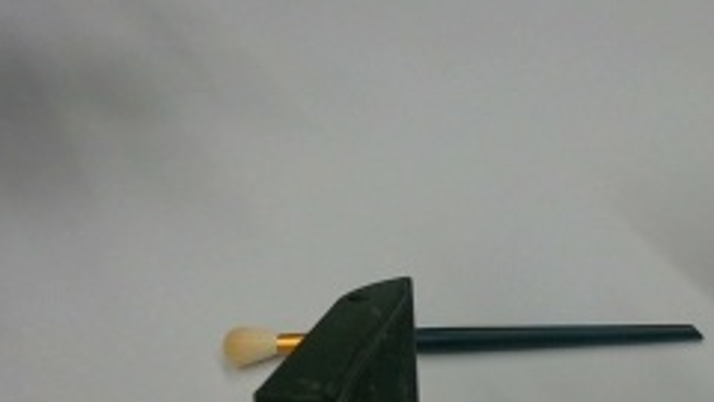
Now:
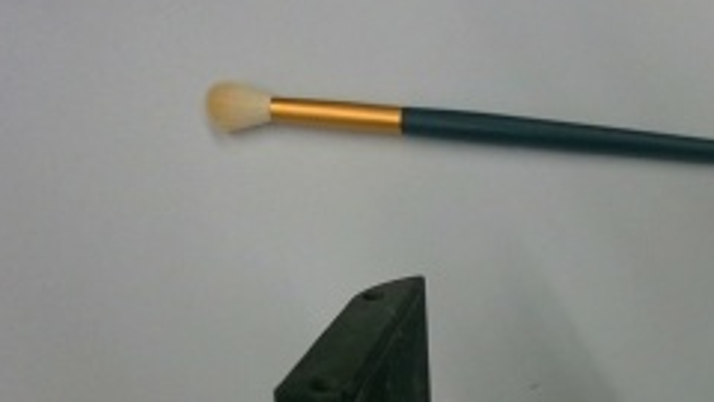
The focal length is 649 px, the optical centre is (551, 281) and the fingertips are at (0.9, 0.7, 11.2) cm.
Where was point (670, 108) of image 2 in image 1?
[595, 308]
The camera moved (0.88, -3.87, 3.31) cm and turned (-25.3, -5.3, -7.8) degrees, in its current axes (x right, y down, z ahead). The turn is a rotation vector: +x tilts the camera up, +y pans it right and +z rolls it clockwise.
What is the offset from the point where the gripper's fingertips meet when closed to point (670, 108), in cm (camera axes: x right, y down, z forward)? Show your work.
Match in image 1: (595, 308)
Lens distortion: small
Corrected for the turn = (595, 308) rotated by (25.3, 5.3, 7.8) degrees = (679, 17)
Parallax in y = 17 - 108 = -91 px
Pixels from centre = 17 - 281 = -264 px
Depth = (focal length * move down - pixels from centre * move ahead) / parallax = (649 * (-3.87) - (-264) * 3.31) / (-91) = (-2511.63 - (-873.84)) / (-91) = -1637.79 / (-91) = 18.0 cm
Right of the camera = (x - centre x) * depth / focal length = (670 - 551) * 18.0 / 649 = 3.3 cm
Down from the camera = (y - centre y) * depth / focal length = (108 - 281) * 18.0 / 649 = -4.8 cm
Offset = (right, down, depth) - fingertips = (3.3, -4.8, 18.0) - (0.9, 0.7, 11.2) = (2.4, -5.5, 6.8) cm
Between the fingers? no
